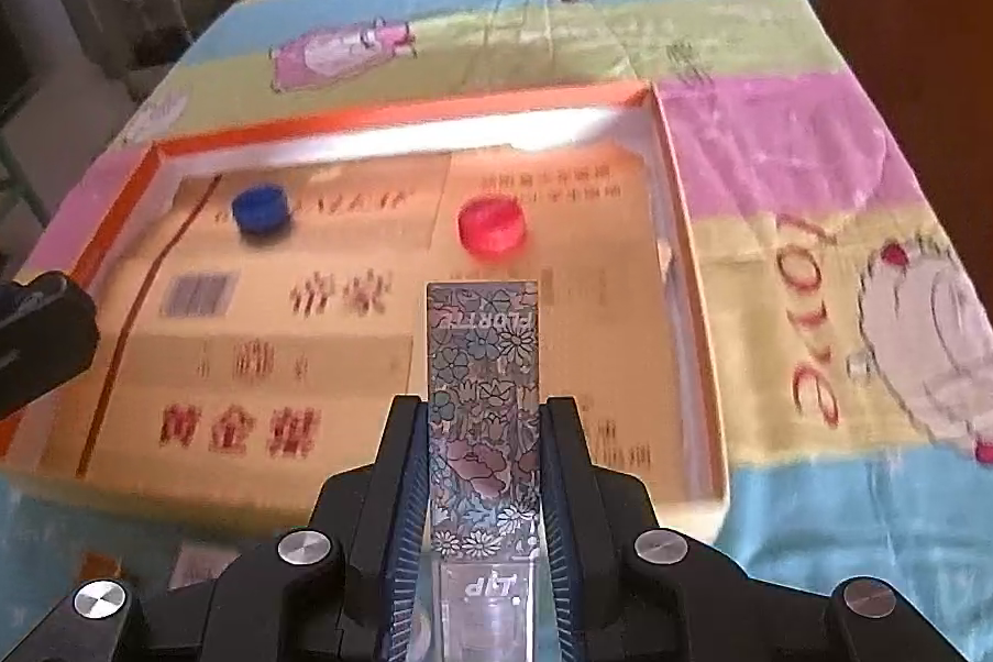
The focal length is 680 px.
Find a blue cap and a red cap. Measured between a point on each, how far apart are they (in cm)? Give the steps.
Blue cap: at (261, 211), depth ≈ 33.9 cm
Red cap: at (492, 225), depth ≈ 30.1 cm
Offset across the image ≈ 12.0 cm
Depth offset = 33.9 - 30.1 = 3.8 cm
Straight-line distance = √(offset across the image² + depth offset²) = √(12.0² + 3.8²) = 12.6 cm
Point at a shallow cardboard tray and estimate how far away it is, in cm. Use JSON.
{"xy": [695, 368], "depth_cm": 23.4}
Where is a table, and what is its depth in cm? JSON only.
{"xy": [865, 170], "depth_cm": 31.8}
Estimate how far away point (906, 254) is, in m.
0.27
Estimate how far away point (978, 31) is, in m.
0.54
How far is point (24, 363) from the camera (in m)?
0.12
